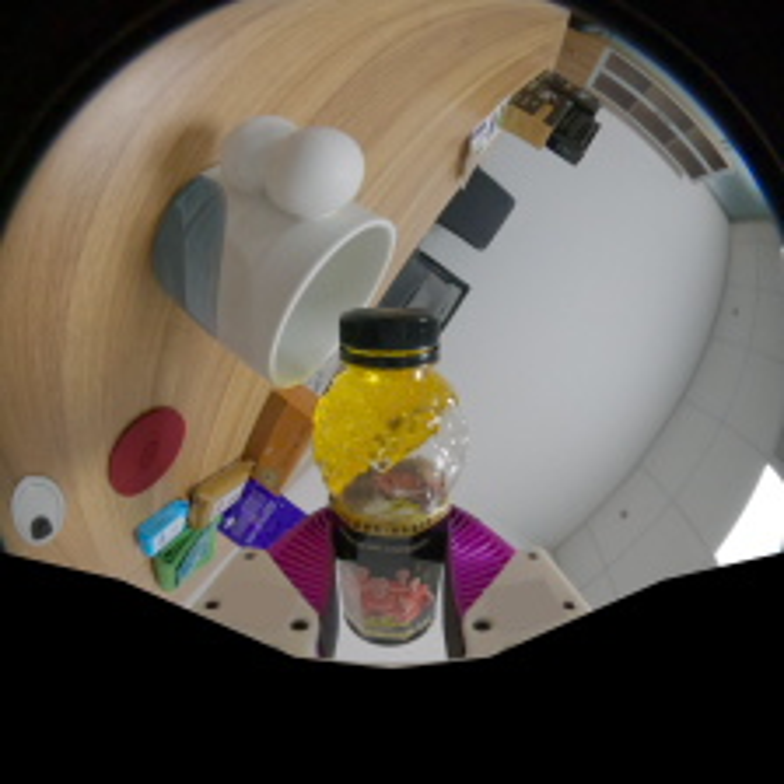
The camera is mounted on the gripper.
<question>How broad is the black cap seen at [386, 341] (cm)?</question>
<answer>1.8 centimetres</answer>
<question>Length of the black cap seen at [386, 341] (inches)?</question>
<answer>1.3 inches</answer>
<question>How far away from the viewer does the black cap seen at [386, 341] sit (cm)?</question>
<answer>9.4 centimetres</answer>
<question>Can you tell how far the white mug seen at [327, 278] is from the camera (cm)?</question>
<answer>16.4 centimetres</answer>
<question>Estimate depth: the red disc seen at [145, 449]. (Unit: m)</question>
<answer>0.170 metres</answer>
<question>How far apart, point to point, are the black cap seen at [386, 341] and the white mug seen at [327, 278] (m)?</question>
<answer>0.092 metres</answer>
